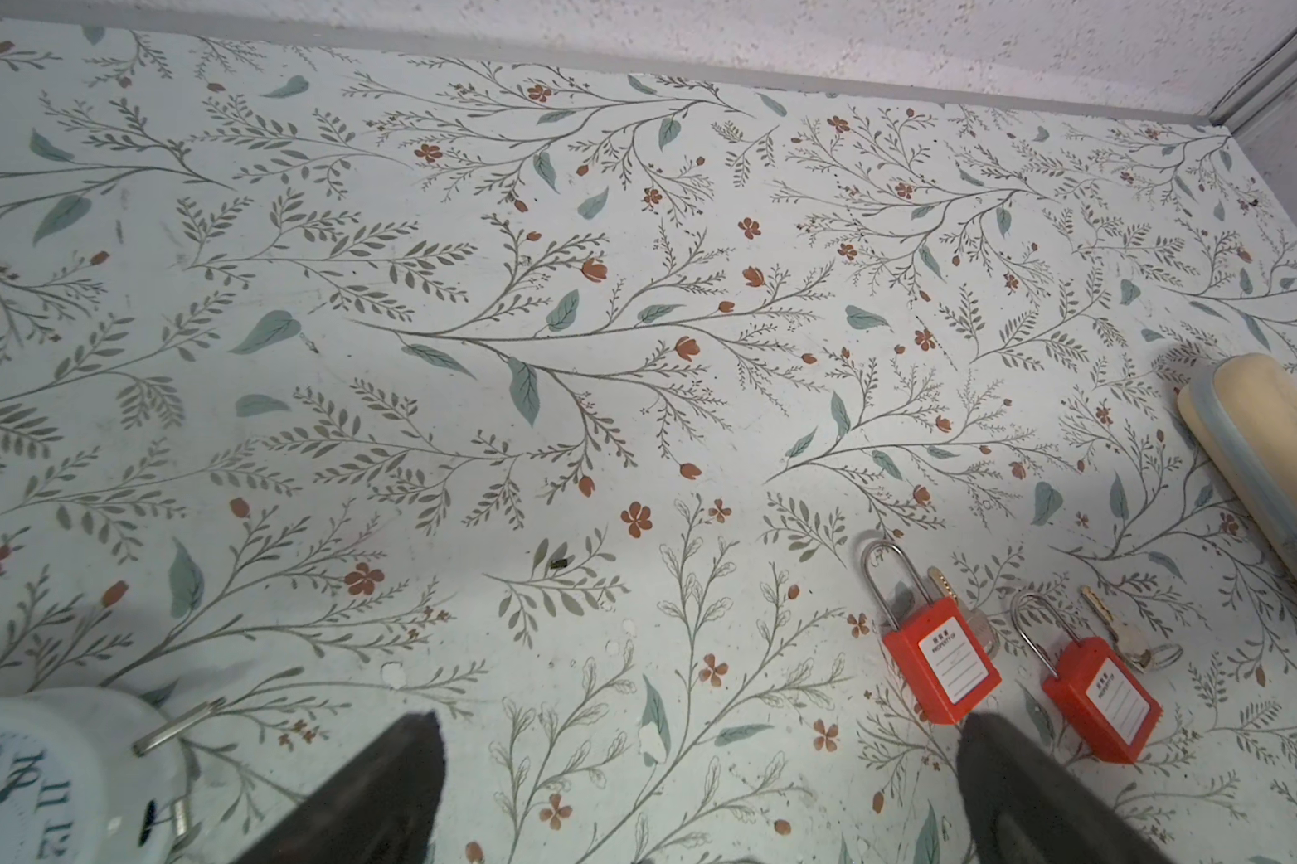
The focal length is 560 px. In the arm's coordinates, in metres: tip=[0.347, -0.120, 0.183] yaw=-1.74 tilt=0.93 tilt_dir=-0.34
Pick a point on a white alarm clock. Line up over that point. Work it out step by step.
White alarm clock: at (70, 792)
Spot straight below the gripper: (607, 724)
Offset right in the picture ≈ -0.172 m
Offset up in the picture ≈ -0.016 m
Picture right, in the arm's axes = (cos(yaw), sin(yaw)) = (cos(-1.74), sin(-1.74)) = (-0.168, -0.986)
Picture up, in the arm's axes = (-sin(yaw), cos(yaw)) = (0.986, -0.168)
Move = offset right × picture right + offset up × picture up = -0.172 × (-0.168, -0.986) + (-0.016) × (0.986, -0.168) = (0.013, 0.172) m
Goal = tip + move = (0.347, -0.120) + (0.013, 0.172) = (0.360, 0.052) m
Length of the move = √(0.013² + 0.172²) = 0.172 m
Lined up before moving (within 0.02 m)? 0.172 ≥ 0.02, so no
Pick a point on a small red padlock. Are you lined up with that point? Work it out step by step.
Small red padlock: at (933, 647)
Spot straight below the gripper: (607, 724)
Offset right in the picture ≈ 0.159 m
Offset up in the picture ≈ 0.030 m
Picture right, in the arm's axes = (cos(yaw), sin(yaw)) = (cos(-1.74), sin(-1.74)) = (-0.168, -0.986)
Picture up, in the arm's axes = (-sin(yaw), cos(yaw)) = (0.986, -0.168)
Move = offset right × picture right + offset up × picture up = 0.159 × (-0.168, -0.986) + 0.030 × (0.986, -0.168) = (0.003, -0.162) m
Goal = tip + move = (0.347, -0.120) + (0.003, -0.162) = (0.350, -0.282) m
Length of the move = √(0.003² + (-0.162)²) = 0.162 m
Lined up (within 0.02 m)? 0.162 ≥ 0.02, so no
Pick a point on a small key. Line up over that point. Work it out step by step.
Small key: at (1132, 643)
Spot straight below the gripper: (607, 724)
Offset right in the picture ≈ 0.305 m
Offset up in the picture ≈ 0.035 m
Picture right, in the arm's axes = (cos(yaw), sin(yaw)) = (cos(-1.74), sin(-1.74)) = (-0.168, -0.986)
Picture up, in the arm's axes = (-sin(yaw), cos(yaw)) = (0.986, -0.168)
Move = offset right × picture right + offset up × picture up = 0.305 × (-0.168, -0.986) + 0.035 × (0.986, -0.168) = (-0.017, -0.307) m
Goal = tip + move = (0.347, -0.120) + (-0.017, -0.307) = (0.330, -0.427) m
Length of the move = √((-0.017)² + (-0.307)²) = 0.307 m
Lined up before moving (within 0.02 m)? 0.307 ≥ 0.02, so no
